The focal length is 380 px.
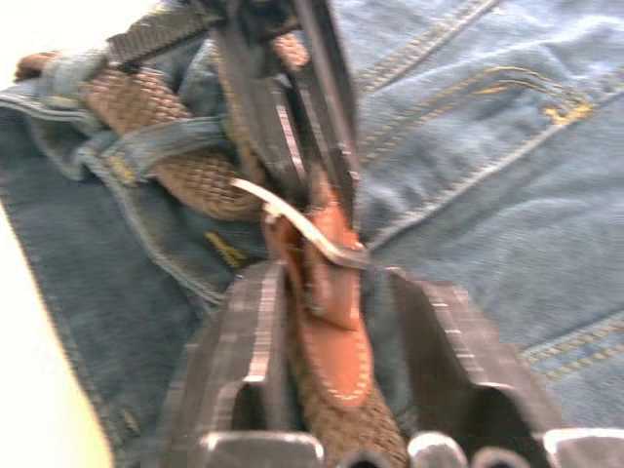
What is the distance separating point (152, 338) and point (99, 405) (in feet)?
0.081

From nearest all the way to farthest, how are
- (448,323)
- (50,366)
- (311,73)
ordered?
(448,323), (311,73), (50,366)

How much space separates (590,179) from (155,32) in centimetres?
16.5

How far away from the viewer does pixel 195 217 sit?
0.140 metres

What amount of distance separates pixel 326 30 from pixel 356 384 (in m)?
0.098

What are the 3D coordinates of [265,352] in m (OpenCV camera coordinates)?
(-0.007, 0.019, 0.062)

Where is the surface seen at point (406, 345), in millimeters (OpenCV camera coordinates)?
(21, 25, 86)

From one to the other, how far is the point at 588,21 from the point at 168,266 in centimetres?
21.6

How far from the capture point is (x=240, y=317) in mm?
69

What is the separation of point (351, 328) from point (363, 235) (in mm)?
40

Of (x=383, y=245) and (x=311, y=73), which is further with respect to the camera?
(x=383, y=245)

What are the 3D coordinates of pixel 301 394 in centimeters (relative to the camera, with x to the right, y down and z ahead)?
(-0.3, 4.1, 9.8)

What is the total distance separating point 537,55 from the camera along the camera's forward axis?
0.168m

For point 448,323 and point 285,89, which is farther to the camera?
point 285,89

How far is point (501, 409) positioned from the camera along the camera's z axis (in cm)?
5.7

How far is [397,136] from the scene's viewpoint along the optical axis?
0.153 m

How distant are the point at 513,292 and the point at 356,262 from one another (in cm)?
6.3

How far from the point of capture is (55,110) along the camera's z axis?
0.137m

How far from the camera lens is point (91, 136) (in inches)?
5.55

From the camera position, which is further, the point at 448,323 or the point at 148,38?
the point at 148,38

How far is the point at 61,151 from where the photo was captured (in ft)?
0.500

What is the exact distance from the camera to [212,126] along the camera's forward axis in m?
0.135

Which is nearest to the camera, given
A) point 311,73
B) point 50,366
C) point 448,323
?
point 448,323
